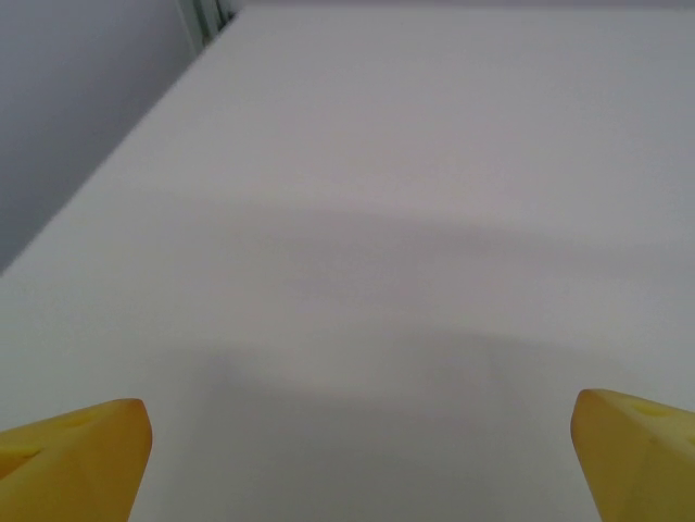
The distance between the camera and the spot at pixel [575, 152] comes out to 10 in.
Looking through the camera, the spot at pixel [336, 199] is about 9 in away.
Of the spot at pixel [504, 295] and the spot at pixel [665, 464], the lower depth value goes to the spot at pixel [665, 464].
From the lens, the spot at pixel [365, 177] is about 9 in away.
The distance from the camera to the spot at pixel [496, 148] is 10 in.
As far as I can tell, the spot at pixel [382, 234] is 8 in from the camera.
